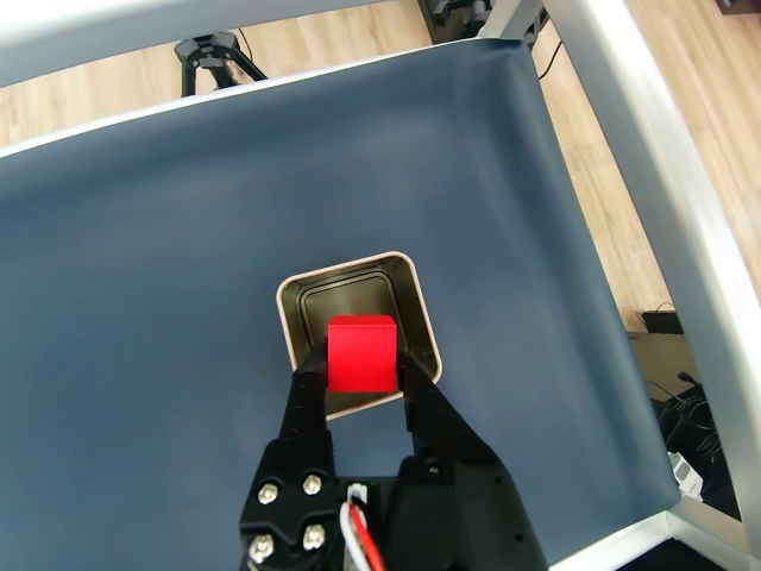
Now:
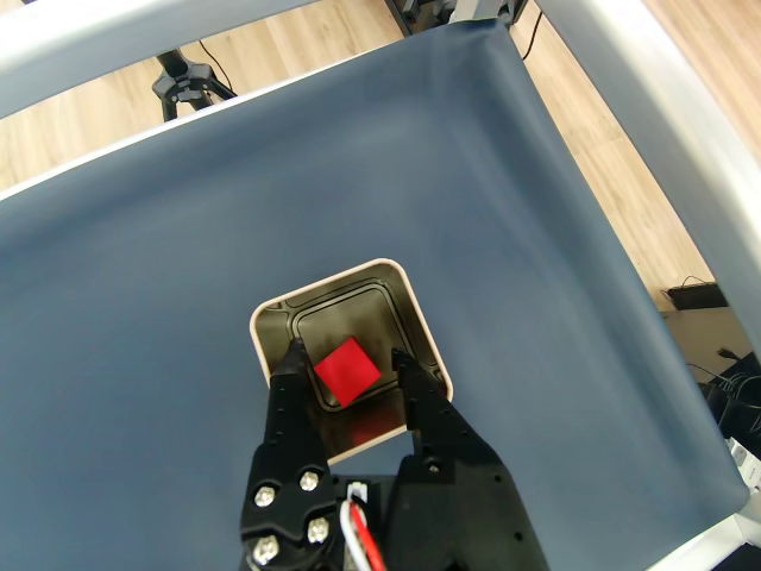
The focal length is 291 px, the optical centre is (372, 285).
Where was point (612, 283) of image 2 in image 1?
[589, 300]
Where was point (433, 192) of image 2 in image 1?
[441, 196]
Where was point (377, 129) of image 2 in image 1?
[397, 130]
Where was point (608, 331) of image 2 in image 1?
[578, 341]
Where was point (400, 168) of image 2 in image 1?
[414, 170]
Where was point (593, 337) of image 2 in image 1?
[565, 345]
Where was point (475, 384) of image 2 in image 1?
[456, 375]
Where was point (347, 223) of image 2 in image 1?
[359, 215]
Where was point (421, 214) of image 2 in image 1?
[428, 216]
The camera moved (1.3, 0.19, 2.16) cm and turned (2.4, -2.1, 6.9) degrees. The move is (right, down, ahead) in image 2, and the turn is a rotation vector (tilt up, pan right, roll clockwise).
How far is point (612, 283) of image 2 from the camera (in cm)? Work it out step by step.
Same point in image 1: (589, 300)
Lens distortion: small
With the camera's turn undone = (589, 300) rotated by (-2.4, 2.1, -6.9) degrees = (607, 285)
Disparity in x = 607 - 612 = -5 px, too small to triangulate
Estimated depth: about 24.8 cm
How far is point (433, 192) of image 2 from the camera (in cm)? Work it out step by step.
Same point in image 1: (441, 196)
Lens distortion: small
With the camera's turn undone = (441, 196) rotated by (-2.4, 2.1, -6.9) degrees = (441, 200)
Disparity in x = 441 - 433 = 8 px, too small to triangulate
Estimated depth: about 26.5 cm
